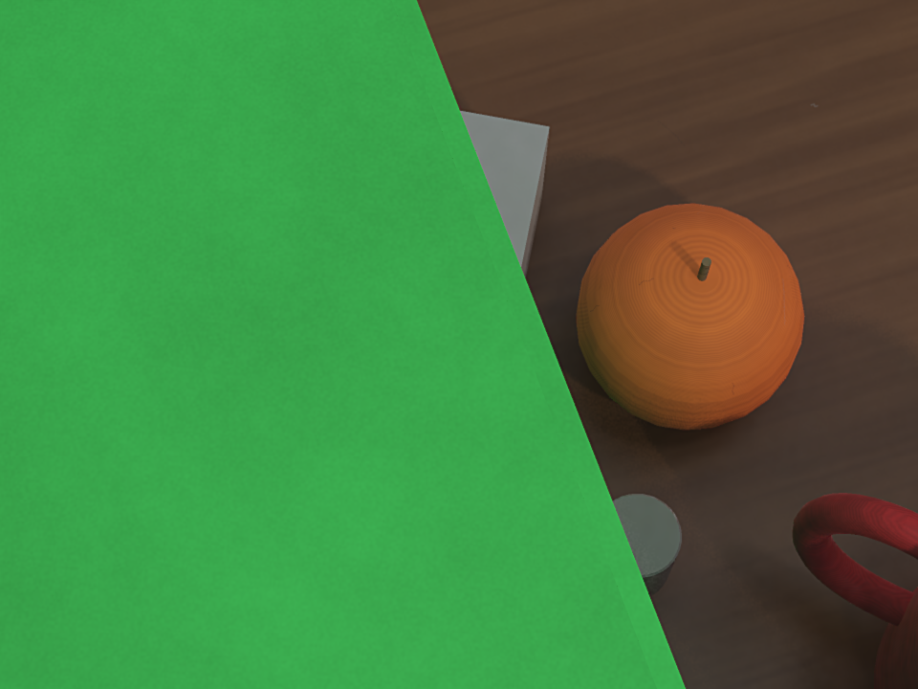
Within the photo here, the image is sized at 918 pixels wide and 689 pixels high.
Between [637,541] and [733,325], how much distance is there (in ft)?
0.205

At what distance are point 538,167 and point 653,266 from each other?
0.044m

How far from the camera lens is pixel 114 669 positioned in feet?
0.972

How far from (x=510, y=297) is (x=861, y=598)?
9.55 inches

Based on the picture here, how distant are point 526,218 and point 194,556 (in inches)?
10.00

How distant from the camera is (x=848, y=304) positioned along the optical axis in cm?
58.5

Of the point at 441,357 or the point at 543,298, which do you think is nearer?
the point at 441,357

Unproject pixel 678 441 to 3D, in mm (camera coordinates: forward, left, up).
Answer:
(569, -62, -28)

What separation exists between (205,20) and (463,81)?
0.279 m

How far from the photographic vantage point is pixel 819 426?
1.874 feet

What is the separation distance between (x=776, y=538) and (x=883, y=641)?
41 mm

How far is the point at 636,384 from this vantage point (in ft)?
1.747

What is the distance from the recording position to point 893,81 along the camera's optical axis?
0.611 metres

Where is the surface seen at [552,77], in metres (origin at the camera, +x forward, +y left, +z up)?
(0.610, -0.028, 0.082)

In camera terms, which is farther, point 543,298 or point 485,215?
point 543,298

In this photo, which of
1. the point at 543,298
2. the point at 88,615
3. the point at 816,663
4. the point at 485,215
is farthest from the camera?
the point at 543,298

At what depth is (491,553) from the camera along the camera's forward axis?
30.3 cm

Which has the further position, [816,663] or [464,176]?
[816,663]

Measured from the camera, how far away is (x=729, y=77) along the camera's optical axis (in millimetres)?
611

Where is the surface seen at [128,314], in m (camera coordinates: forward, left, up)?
(0.316, 0.052, 0.005)

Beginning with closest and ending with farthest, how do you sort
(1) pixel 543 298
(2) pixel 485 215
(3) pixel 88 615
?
(3) pixel 88 615
(2) pixel 485 215
(1) pixel 543 298

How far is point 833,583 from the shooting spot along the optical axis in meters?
0.526

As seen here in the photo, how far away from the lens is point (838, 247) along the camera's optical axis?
0.591 metres
